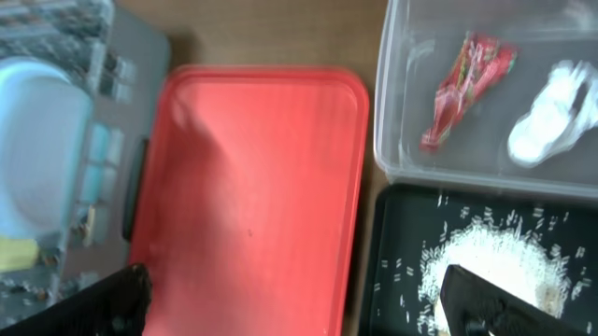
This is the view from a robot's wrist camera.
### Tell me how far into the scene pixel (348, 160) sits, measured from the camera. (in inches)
14.2 inches

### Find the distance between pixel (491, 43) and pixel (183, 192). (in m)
0.412 meters

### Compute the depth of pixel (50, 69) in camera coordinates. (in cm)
33.1 centimeters

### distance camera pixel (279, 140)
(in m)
0.388 meters

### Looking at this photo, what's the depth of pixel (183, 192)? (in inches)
16.5 inches

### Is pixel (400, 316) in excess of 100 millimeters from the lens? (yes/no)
Yes

